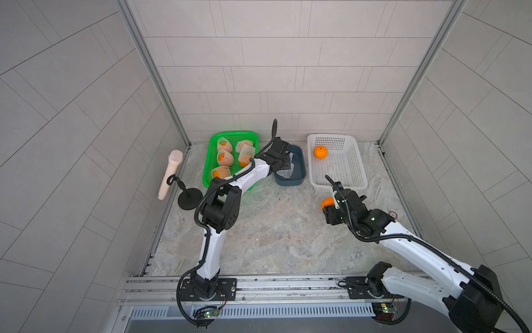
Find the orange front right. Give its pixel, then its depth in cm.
(320, 152), 112.2 cm
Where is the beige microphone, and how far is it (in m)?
(175, 156), 0.763 m
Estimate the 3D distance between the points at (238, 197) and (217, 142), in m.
0.639
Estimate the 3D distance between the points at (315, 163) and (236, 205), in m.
0.661
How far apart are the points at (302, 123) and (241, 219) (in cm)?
62.0
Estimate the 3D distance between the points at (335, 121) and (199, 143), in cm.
81.5
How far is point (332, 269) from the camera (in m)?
0.793
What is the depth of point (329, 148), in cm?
116.6
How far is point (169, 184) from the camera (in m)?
0.811
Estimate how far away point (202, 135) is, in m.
1.224
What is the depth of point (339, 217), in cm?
69.9
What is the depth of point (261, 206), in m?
0.962
